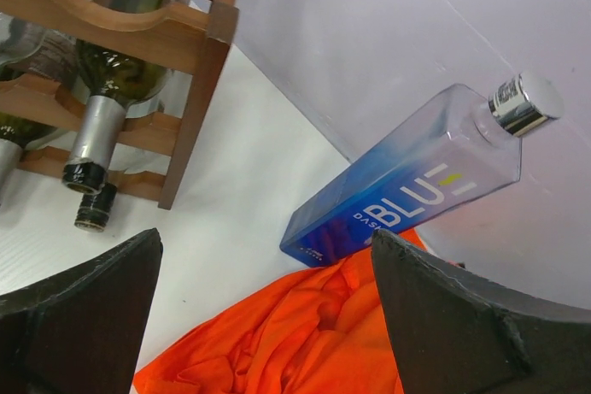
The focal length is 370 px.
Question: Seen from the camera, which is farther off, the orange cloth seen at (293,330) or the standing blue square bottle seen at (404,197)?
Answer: The orange cloth.

